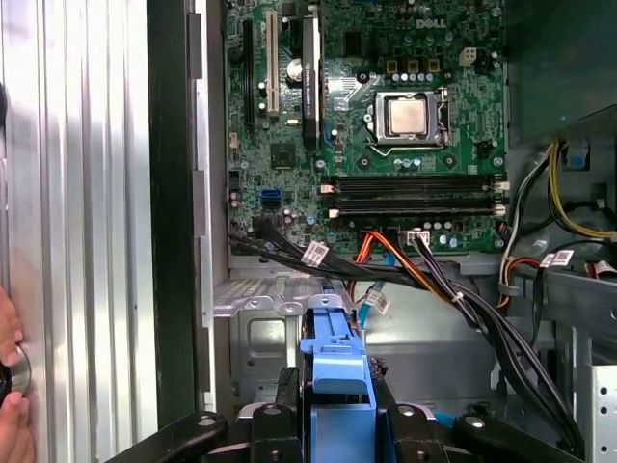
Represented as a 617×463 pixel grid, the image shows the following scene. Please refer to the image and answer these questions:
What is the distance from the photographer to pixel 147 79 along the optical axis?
177mm

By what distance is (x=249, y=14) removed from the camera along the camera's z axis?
1.096 feet

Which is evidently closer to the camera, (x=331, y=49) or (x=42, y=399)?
(x=331, y=49)

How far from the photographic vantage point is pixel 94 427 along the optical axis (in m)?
0.36

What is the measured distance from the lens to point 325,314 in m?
0.18

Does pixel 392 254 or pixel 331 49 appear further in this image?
pixel 331 49

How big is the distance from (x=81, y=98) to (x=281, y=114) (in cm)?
19.0

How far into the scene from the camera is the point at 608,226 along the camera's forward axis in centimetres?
34.6

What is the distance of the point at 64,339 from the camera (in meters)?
0.36

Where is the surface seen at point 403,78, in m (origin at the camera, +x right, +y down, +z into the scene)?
(0.083, -0.137, 0.332)

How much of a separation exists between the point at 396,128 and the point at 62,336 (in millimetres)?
364

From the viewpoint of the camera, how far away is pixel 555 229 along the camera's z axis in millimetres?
346

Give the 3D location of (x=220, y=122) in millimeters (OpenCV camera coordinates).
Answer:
(-75, -96, 321)

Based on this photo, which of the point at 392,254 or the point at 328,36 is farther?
the point at 328,36

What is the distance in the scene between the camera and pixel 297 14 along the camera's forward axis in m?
0.33

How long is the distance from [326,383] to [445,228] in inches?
9.77

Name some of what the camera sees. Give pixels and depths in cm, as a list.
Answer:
- disk [332, 352]: 13.2 cm

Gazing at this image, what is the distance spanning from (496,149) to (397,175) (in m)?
0.09
